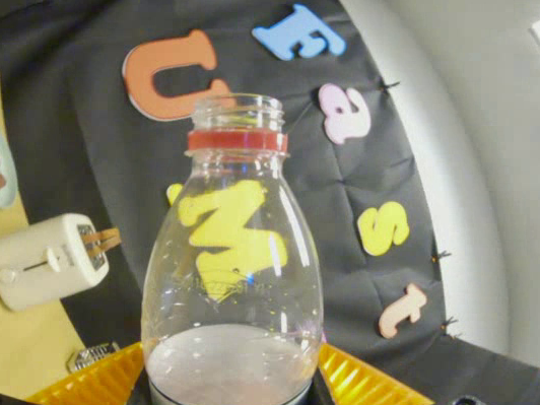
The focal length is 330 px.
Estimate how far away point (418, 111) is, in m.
1.350
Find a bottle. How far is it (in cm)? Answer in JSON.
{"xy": [232, 324], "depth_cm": 8.9}
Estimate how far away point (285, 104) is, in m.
1.023
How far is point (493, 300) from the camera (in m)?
1.407
